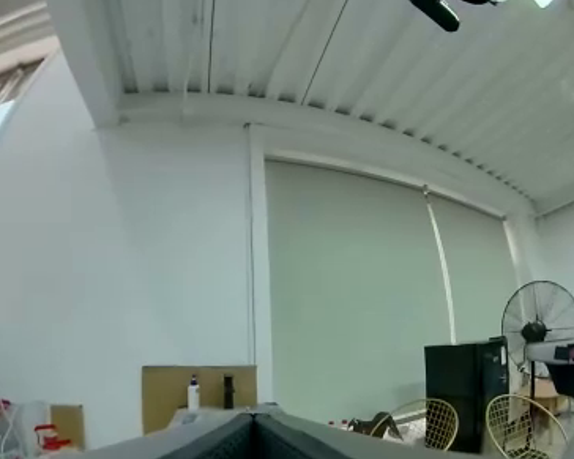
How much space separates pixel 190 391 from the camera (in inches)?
34.77

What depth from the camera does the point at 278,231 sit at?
178.1cm

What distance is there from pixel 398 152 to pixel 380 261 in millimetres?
1094

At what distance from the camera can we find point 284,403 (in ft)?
4.070

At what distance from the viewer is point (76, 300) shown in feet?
3.275

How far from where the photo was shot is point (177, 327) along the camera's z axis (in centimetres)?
112.0

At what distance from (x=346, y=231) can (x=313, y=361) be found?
107.1cm

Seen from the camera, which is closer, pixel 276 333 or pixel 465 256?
pixel 276 333

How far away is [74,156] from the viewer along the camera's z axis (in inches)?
54.64

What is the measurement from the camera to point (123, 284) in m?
1.129

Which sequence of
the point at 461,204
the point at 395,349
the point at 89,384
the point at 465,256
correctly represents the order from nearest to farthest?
the point at 89,384, the point at 395,349, the point at 465,256, the point at 461,204

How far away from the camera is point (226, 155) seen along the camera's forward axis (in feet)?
5.717

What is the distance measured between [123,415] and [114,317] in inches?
21.75

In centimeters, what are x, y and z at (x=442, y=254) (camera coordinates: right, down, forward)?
(160.4, 18.6, 230.9)

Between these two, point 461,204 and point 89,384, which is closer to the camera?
point 89,384

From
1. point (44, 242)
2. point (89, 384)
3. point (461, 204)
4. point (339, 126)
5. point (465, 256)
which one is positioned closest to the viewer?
point (89, 384)

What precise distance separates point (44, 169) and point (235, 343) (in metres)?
1.877

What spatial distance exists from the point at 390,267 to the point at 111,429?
2310mm

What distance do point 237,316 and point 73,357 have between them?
988 millimetres

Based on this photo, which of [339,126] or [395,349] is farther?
[339,126]

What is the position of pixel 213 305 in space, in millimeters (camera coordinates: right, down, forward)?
(-410, 416, 1240)

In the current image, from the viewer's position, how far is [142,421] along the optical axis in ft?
2.666

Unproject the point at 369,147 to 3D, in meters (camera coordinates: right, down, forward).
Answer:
(0.756, -0.766, 2.227)
